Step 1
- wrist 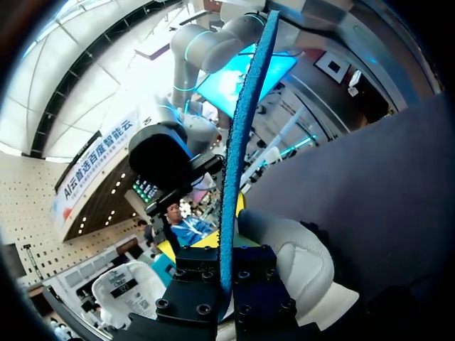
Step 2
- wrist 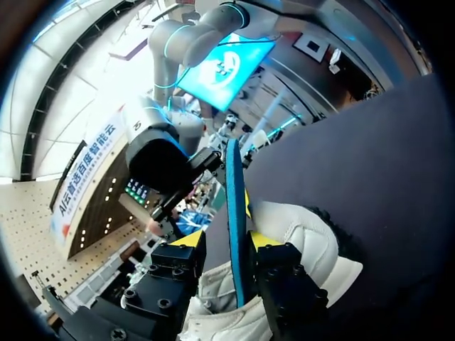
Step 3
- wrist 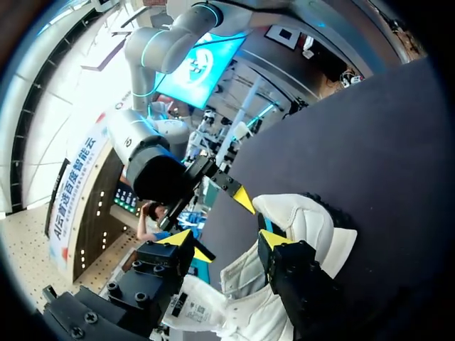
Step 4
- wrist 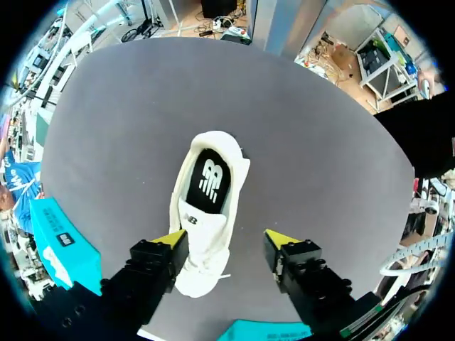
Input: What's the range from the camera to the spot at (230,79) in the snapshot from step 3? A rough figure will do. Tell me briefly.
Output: Close to 11 ft.
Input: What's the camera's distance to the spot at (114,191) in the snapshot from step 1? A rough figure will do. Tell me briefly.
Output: About 19 ft.
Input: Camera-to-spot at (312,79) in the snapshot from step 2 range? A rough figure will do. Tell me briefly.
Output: It's roughly 4 ft from the lens.
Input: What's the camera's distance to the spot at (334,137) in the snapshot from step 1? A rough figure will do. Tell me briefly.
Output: Approximately 6 ft.
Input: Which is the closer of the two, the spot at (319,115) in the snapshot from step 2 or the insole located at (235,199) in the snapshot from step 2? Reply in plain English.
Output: Going with the insole located at (235,199) in the snapshot from step 2.
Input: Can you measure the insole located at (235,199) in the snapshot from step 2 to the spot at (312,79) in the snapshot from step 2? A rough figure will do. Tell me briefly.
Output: ~6 ft
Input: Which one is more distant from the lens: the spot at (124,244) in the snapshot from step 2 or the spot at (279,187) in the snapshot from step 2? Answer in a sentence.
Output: The spot at (124,244) in the snapshot from step 2 is further.
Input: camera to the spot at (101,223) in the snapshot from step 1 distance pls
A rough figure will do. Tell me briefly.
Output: Depth: 18 ft.
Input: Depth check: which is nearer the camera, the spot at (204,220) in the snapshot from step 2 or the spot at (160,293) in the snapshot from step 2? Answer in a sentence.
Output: The nearer one is the spot at (160,293) in the snapshot from step 2.
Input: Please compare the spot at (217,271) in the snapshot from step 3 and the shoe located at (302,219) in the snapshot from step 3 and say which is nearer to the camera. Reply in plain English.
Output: The shoe located at (302,219) in the snapshot from step 3, I think.
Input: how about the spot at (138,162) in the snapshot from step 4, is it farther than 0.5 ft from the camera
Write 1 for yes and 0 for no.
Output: 1
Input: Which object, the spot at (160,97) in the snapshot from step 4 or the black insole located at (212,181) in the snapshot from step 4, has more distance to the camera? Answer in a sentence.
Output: The spot at (160,97) in the snapshot from step 4 is the farther one.
